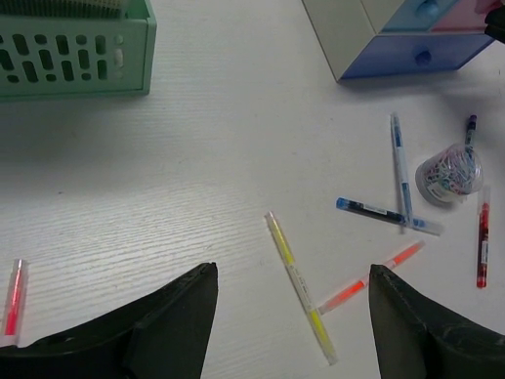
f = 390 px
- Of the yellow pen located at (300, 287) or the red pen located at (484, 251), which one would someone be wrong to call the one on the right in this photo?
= the yellow pen
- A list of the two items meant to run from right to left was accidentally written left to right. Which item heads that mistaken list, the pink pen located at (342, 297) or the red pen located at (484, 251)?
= the pink pen
